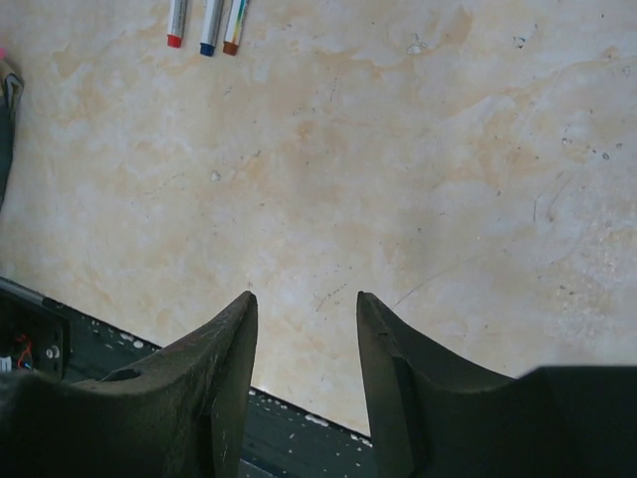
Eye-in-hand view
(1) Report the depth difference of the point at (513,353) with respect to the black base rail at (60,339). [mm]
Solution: -168mm.
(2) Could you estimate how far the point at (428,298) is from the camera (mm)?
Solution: 252mm.
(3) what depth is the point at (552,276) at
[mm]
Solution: 221mm.
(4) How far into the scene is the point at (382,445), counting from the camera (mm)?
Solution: 94mm.
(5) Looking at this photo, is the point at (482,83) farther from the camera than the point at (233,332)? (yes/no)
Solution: Yes.
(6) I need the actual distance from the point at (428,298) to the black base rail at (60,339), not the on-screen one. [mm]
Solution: 378mm.
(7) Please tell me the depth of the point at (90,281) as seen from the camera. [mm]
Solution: 390mm.
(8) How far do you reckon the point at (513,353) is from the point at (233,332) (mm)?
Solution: 200mm.
